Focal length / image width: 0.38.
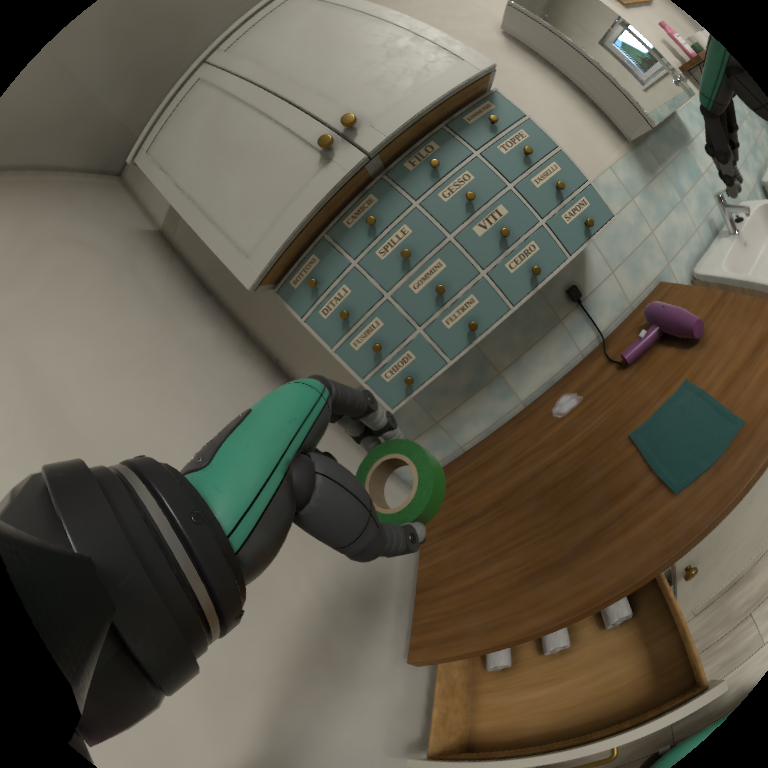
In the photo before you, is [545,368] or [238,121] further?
[545,368]

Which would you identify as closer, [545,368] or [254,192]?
[254,192]

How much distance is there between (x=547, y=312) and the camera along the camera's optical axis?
690mm

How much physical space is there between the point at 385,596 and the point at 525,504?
15.38 inches

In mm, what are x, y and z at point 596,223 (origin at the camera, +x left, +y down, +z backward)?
(-459, -347, -436)

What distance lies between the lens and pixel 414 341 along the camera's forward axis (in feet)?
1.969

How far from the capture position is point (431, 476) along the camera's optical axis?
6.54 inches

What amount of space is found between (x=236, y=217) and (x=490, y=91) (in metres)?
0.625

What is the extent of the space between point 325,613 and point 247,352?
0.715 meters

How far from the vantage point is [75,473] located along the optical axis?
1.33 inches

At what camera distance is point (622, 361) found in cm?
55.7

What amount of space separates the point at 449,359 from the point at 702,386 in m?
0.552

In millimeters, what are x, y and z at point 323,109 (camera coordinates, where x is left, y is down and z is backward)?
(118, -535, -373)

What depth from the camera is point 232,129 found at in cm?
40.1

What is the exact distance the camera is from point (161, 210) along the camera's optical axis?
73.2 centimetres

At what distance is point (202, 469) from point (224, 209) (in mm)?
636

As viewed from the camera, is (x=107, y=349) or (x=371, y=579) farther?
(x=371, y=579)

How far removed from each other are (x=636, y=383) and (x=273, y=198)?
865 millimetres

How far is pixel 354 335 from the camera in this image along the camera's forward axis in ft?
2.020

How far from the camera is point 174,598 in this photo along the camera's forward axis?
36 millimetres

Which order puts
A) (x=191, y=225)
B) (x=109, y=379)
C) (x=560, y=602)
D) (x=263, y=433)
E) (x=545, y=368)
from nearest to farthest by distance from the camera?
(x=263, y=433)
(x=560, y=602)
(x=109, y=379)
(x=191, y=225)
(x=545, y=368)

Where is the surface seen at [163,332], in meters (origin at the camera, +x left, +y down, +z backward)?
(0.552, -0.129, -0.568)

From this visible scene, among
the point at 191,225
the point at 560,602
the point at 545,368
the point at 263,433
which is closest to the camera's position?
the point at 263,433
